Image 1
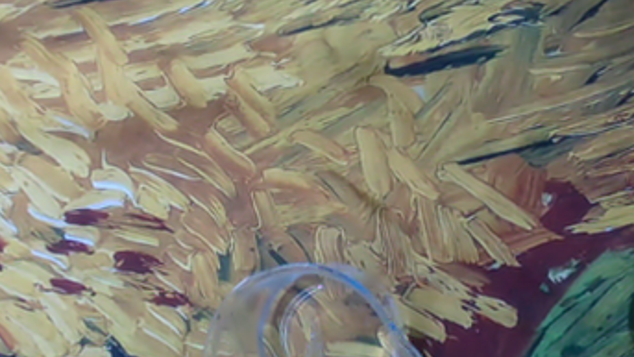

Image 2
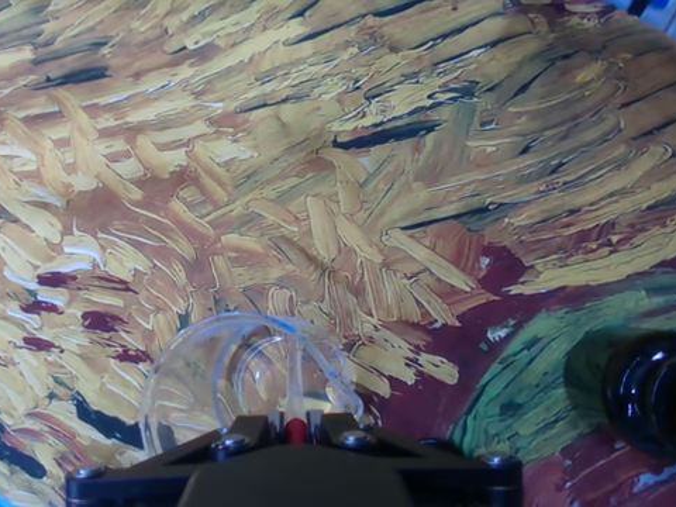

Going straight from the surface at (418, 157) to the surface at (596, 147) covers 10 centimeters.
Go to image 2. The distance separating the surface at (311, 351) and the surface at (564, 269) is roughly 15 centimeters.
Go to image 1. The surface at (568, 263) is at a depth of 44 centimeters.
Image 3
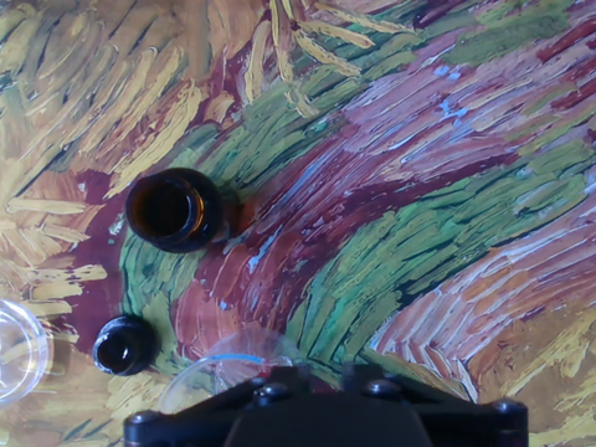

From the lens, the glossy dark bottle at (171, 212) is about 34 centimeters away.
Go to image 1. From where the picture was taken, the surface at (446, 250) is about 45 centimeters away.
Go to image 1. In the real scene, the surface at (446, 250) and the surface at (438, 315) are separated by 3 centimeters, point to point.
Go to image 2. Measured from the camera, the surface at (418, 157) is 37 centimeters away.
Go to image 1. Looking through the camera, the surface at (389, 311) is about 45 centimeters away.
